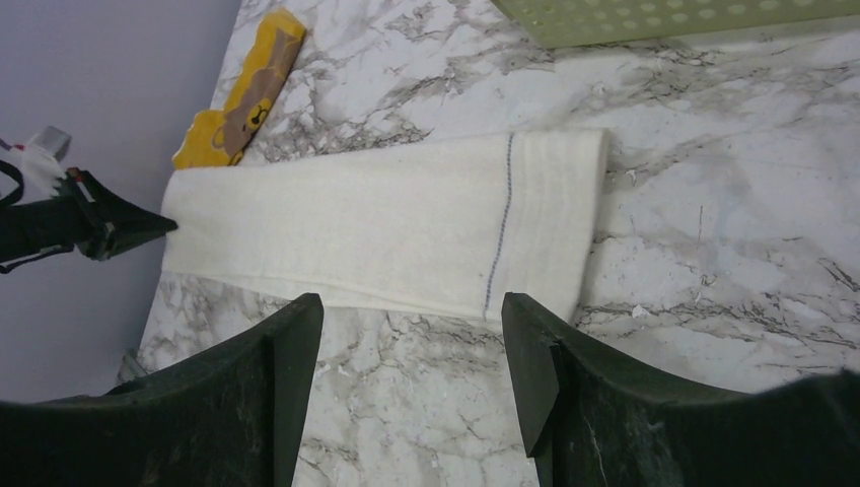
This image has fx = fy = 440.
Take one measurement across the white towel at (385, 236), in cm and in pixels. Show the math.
Actual span ≈ 16.0 cm
Edge pixels: (384, 149), (387, 308)
Span in the image = √((387 − 384)² + (308 − 149)²) = 159 px
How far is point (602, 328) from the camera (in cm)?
28.5
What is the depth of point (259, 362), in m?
0.09
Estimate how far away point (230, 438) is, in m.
0.08
